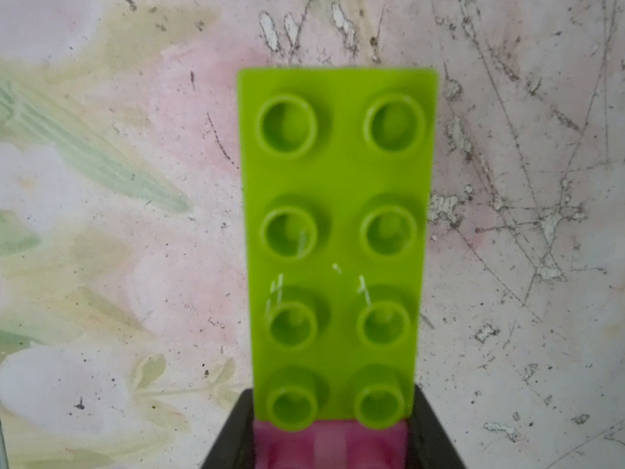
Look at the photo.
**Question:** Quick one: is the green brick at x=334, y=128 under 7 cm wide?
**Answer:** Yep

**Question:** Find the depth of the green brick at x=334, y=128. Measure in cm.
**Answer:** Looks like 6.3 cm.

